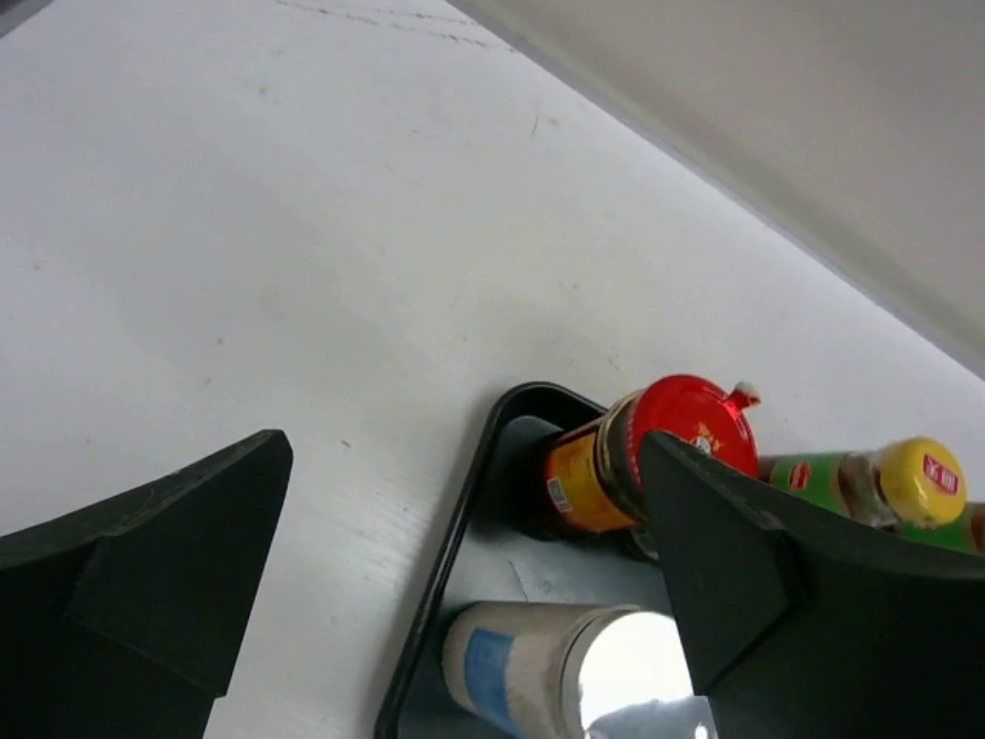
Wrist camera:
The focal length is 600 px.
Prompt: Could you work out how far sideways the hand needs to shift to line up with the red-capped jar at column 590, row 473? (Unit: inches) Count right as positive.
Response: 2.2

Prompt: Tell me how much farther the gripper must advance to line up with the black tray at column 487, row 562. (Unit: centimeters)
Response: 5.7

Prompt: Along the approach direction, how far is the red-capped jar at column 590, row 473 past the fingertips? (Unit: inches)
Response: 2.6

